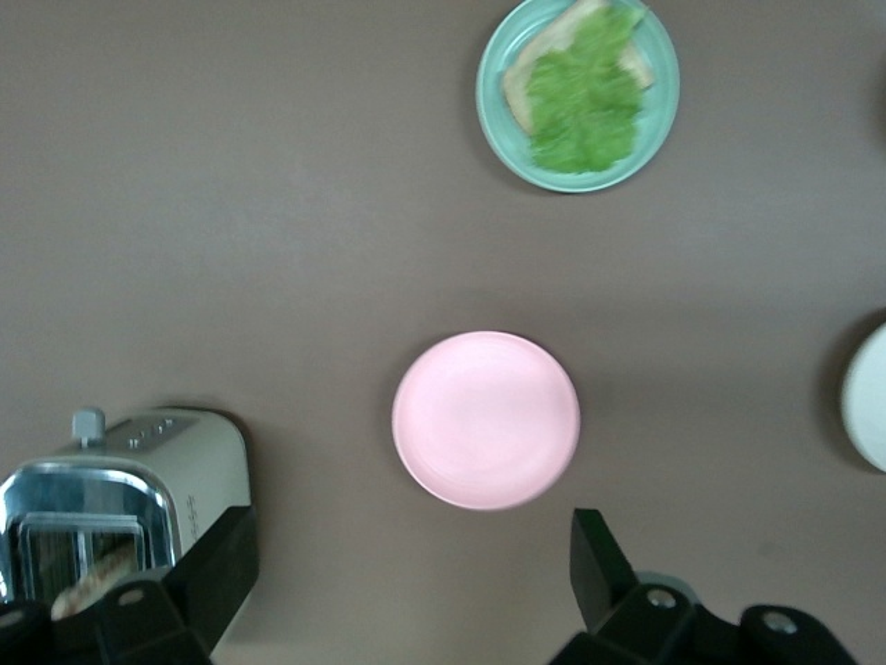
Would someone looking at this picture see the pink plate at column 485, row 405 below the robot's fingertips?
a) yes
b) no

b

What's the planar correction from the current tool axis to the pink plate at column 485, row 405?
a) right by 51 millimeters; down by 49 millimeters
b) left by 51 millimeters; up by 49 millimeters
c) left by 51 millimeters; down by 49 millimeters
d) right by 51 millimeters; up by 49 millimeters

a

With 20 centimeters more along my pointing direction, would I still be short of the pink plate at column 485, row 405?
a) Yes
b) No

a

